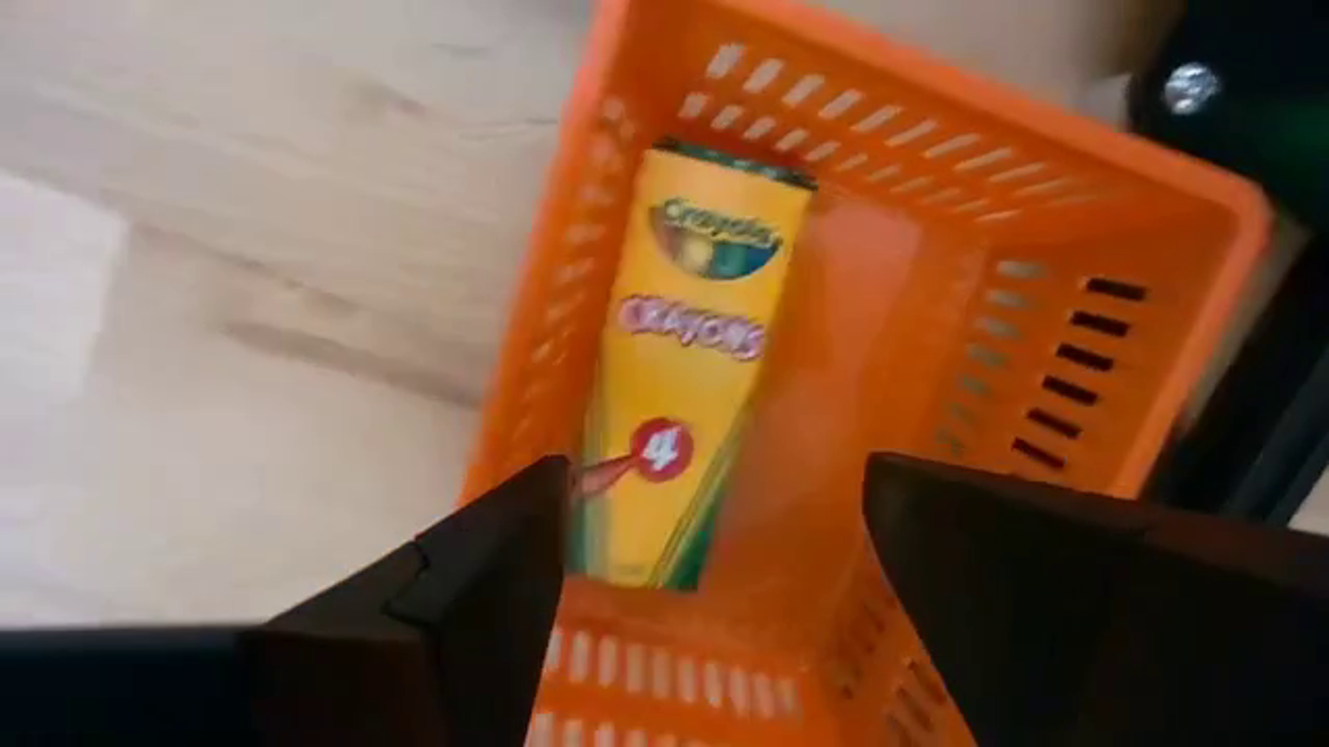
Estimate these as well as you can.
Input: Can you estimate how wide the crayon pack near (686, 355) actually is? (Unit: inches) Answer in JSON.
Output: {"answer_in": 1.3}
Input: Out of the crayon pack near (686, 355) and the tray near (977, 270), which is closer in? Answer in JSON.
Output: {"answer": "crayon pack"}
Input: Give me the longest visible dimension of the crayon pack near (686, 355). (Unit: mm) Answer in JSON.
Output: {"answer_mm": 93}
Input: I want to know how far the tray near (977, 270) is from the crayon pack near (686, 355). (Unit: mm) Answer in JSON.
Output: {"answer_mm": 76}
